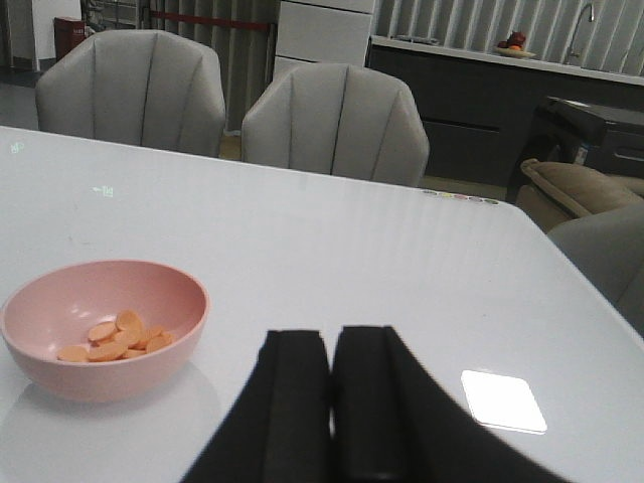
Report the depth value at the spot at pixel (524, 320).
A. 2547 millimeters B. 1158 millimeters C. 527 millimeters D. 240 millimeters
C.
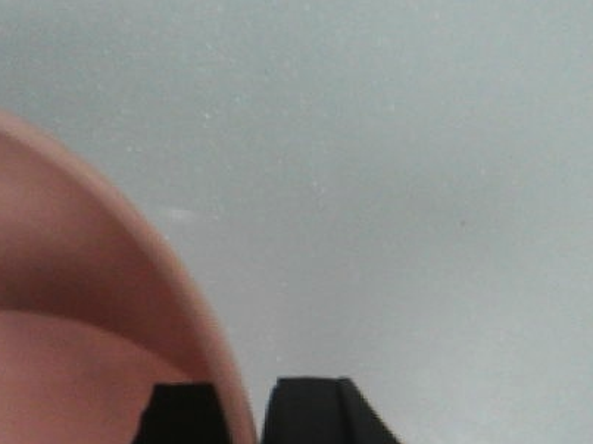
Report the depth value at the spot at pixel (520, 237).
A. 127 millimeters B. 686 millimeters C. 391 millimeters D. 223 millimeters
D.
